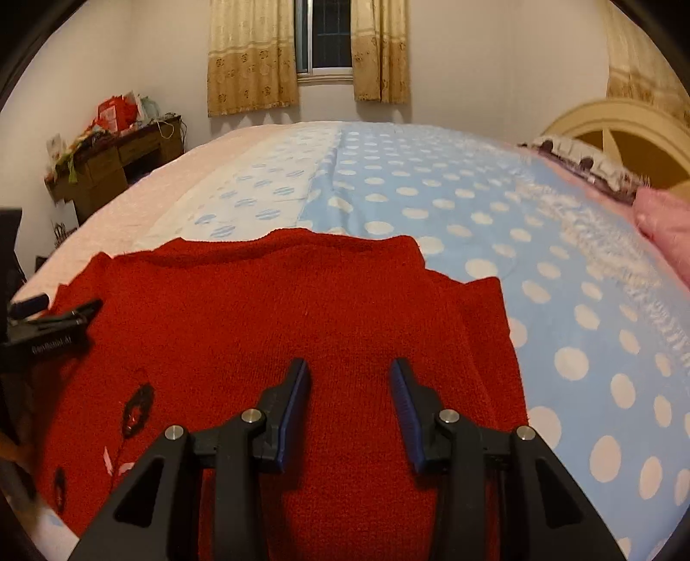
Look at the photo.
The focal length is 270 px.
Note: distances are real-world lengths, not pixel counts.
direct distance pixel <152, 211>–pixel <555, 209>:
0.671m.
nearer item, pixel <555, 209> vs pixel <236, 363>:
Pixel <236, 363>.
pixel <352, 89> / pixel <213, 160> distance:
1.661m.
